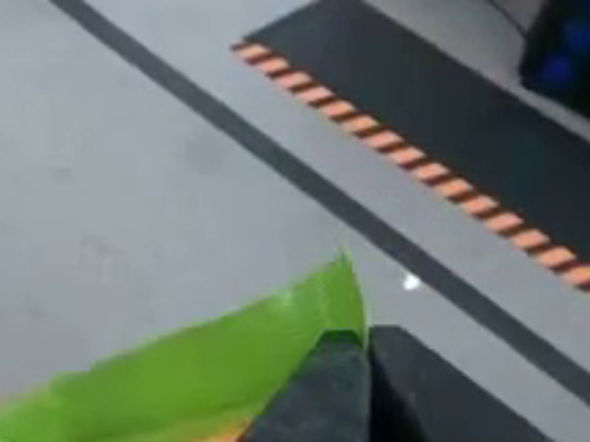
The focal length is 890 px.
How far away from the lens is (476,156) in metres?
2.016

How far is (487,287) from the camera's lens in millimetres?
1735

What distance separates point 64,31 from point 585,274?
4.056 feet

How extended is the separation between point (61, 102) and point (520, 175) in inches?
40.03

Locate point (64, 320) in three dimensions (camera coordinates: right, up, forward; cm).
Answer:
(-37.4, -16.1, 141.6)

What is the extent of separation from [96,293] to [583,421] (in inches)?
34.29

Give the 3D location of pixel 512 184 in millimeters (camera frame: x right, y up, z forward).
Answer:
(480, 82, 1984)

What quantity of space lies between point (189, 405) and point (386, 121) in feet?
6.336

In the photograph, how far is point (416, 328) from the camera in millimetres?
1613

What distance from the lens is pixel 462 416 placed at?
79 mm

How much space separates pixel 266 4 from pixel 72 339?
1.159 meters

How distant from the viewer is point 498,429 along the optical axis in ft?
0.250

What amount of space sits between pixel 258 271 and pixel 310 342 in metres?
1.494

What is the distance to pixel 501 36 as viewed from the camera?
95.58 inches

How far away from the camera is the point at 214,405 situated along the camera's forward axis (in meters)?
0.124

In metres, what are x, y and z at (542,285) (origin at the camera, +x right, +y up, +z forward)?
(0.491, -0.128, 1.783)

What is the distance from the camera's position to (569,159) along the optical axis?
6.888 ft

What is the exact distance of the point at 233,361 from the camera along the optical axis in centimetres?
12.2
